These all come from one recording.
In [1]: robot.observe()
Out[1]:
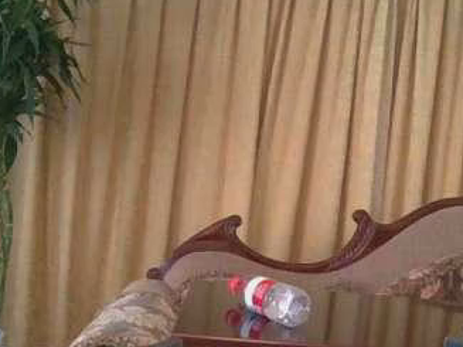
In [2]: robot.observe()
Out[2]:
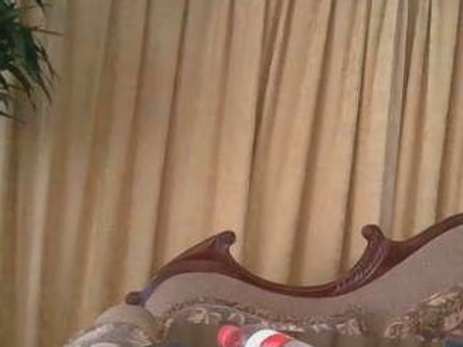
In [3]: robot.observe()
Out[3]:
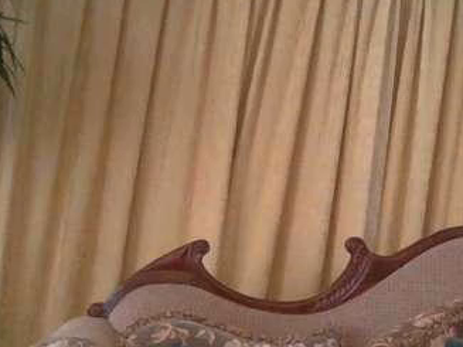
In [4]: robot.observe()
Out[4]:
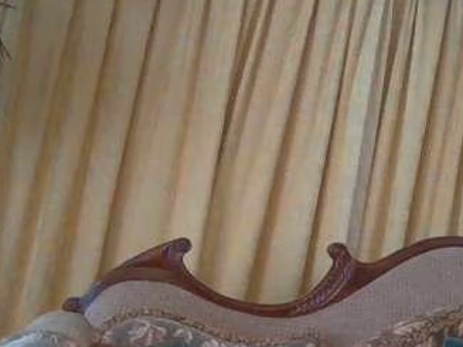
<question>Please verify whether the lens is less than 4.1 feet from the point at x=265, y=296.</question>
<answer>No.</answer>
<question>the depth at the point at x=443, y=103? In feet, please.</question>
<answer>8.6 feet.</answer>
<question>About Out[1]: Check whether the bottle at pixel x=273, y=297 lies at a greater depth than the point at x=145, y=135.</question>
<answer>No.</answer>
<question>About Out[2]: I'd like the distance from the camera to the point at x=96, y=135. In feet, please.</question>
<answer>8.6 feet.</answer>
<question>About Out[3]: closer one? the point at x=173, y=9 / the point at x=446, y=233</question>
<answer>The point at x=446, y=233.</answer>
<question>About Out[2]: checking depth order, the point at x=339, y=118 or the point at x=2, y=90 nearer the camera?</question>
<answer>The point at x=2, y=90.</answer>
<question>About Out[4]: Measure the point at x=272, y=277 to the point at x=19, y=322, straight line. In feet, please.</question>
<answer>3.6 feet.</answer>
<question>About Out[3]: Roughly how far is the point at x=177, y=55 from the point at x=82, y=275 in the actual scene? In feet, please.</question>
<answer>3.4 feet.</answer>
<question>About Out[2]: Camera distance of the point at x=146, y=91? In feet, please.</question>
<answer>8.7 feet.</answer>
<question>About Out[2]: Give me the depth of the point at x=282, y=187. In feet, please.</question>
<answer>8.7 feet.</answer>
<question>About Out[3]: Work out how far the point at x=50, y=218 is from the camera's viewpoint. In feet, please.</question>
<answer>8.1 feet.</answer>
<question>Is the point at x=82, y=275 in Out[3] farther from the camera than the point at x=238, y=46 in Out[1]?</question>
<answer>No.</answer>
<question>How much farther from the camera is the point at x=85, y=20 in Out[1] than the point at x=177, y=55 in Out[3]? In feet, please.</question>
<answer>1.4 feet.</answer>
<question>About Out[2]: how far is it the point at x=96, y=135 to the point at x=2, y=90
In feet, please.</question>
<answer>1.6 feet.</answer>
